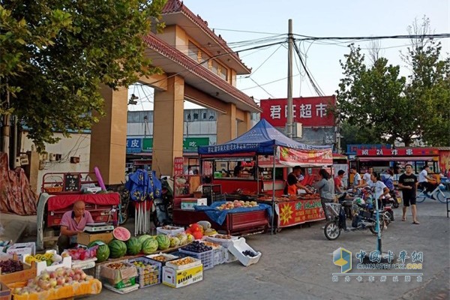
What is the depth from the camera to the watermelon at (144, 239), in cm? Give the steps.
Opposite edges: (139, 241), (153, 236)
Physical span across the line of sight ≈ 25.2 cm
Span in the image = √((153 − 139)² + (241 − 236)²) = 15 px
Focal length ≈ 350 px
Depth = focal length × physical span ÷ span in the image = 350 × 25.2 ÷ 15 = 588.0 cm
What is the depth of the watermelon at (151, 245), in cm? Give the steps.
Opposite edges: (150, 237), (150, 254)
Physical span across the line of sight ≈ 28.2 cm
Span in the image = 254 − 237 = 17 px
Depth = focal length × physical span ÷ span in the image = 350 × 28.2 ÷ 17 = 580.6 cm
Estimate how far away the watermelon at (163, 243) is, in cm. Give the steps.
Opposite edges: (162, 234), (162, 250)
Physical span across the line of sight ≈ 28.2 cm
Span in the image = 250 − 234 = 16 px
Depth = focal length × physical span ÷ span in the image = 350 × 28.2 ÷ 16 = 616.9 cm
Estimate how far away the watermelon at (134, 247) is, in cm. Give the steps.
Opposite edges: (134, 236), (134, 255)
Physical span across the line of sight ≈ 30.5 cm
Span in the image = 255 − 236 = 19 px
Depth = focal length × physical span ÷ span in the image = 350 × 30.5 ÷ 19 = 561.8 cm
